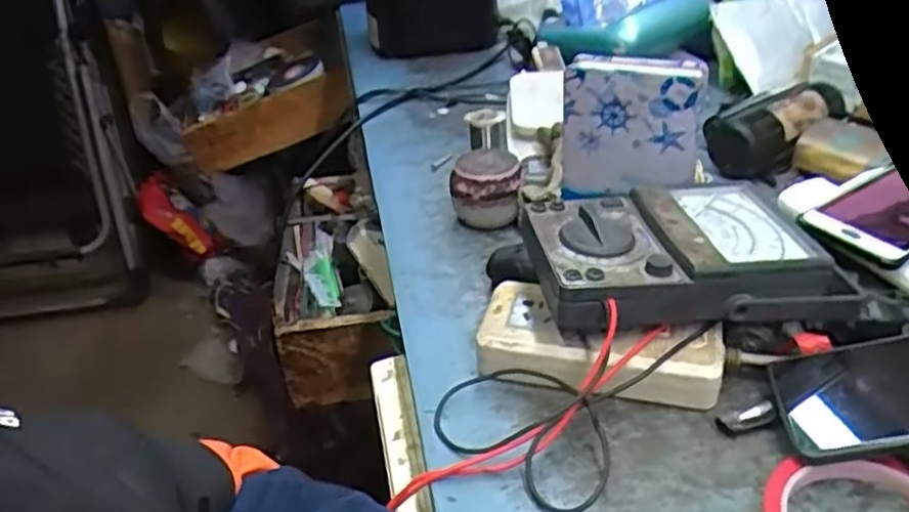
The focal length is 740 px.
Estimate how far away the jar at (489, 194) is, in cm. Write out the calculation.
Opposite edges: (484, 148), (484, 230)
Physical size ≈ 7.0 cm
Size in pixels = 230 − 148 = 82 px
Distance = focal length × physical size ÷ size in pixels = 740 × 7.0 ÷ 82 = 63.2 cm
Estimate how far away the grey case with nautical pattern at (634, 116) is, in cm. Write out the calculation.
Opposite edges: (563, 125), (699, 125)
Physical size ≈ 10.1 cm
Size in pixels = 699 − 563 = 136 px
Distance = focal length × physical size ÷ size in pixels = 740 × 10.1 ÷ 136 = 55.0 cm
